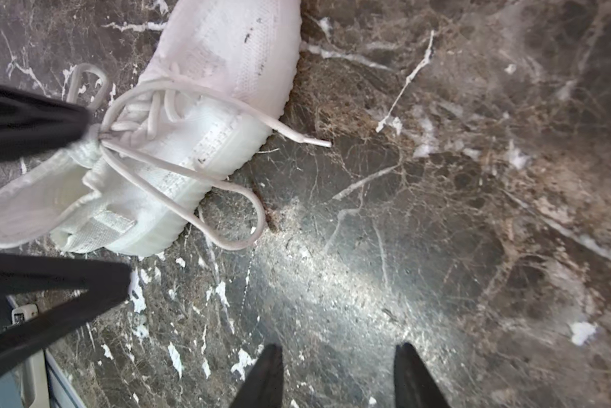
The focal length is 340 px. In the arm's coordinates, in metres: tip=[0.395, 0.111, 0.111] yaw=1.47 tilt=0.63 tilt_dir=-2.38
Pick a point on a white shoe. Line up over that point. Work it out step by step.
White shoe: at (117, 191)
Spot straight below the gripper: (424, 257)
Error right in the image ≈ -0.184 m
Error up in the image ≈ 0.029 m
Image right, in the arm's axes = (cos(yaw), sin(yaw)) = (cos(1.47), sin(1.47)) = (0.101, 0.995)
Image up, in the arm's axes = (-sin(yaw), cos(yaw)) = (-0.995, 0.101)
Move = error right · image right + error up · image up = -0.184 · (0.101, 0.995) + 0.029 · (-0.995, 0.101) = (-0.047, -0.180) m
Goal = tip + move = (0.395, 0.111) + (-0.047, -0.180) = (0.348, -0.069) m
Length of the move = √((-0.047)² + (-0.180)²) = 0.186 m
Lined up before the move (within 0.02 m)? 0.186 ≥ 0.02, so no
